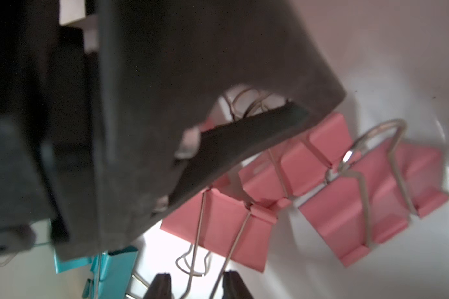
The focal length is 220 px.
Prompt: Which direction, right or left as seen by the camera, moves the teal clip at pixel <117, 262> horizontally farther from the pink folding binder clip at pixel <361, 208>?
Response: Left.

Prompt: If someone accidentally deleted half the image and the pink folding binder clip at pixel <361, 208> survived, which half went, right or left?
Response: Left.

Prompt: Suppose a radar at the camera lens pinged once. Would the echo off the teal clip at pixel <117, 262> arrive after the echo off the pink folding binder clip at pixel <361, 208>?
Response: Yes.

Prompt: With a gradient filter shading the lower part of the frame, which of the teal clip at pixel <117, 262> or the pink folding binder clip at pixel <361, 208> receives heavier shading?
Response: The teal clip.

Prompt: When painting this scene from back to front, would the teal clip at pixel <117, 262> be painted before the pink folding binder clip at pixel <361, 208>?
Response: Yes.

